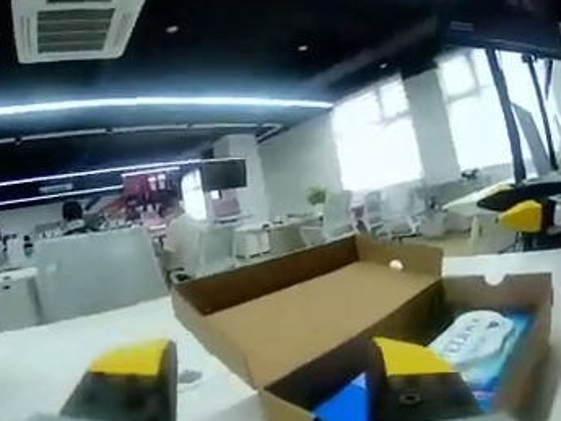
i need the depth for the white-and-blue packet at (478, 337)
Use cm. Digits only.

27.4

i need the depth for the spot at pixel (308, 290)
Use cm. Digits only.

41.3

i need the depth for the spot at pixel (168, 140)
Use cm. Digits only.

566.6

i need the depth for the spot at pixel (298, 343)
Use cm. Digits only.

29.0

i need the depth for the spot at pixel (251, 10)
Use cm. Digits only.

264.7

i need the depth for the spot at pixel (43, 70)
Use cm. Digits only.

240.7

